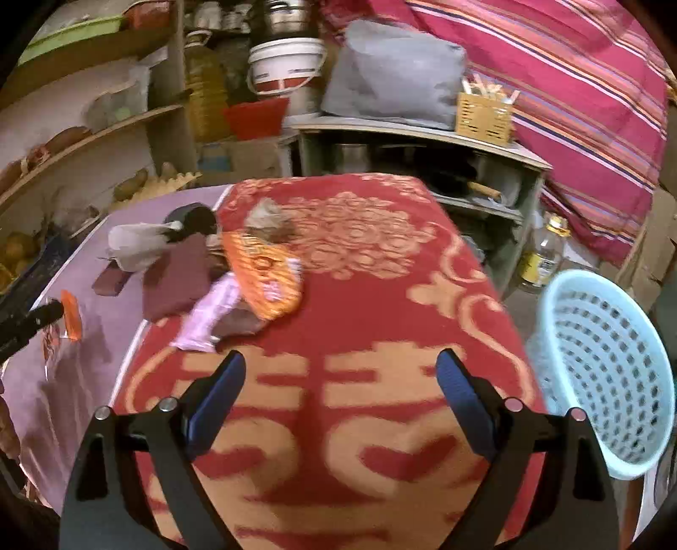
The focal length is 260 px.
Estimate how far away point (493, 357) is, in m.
0.165
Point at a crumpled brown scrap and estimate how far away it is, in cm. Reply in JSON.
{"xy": [266, 213], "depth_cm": 27.2}
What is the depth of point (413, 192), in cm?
39.3
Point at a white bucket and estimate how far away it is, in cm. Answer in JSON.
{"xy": [288, 63], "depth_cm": 68.8}
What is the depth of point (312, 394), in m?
0.156
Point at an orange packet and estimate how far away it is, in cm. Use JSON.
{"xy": [264, 274], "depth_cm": 20.6}
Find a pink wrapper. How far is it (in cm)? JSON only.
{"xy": [212, 311], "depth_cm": 18.3}
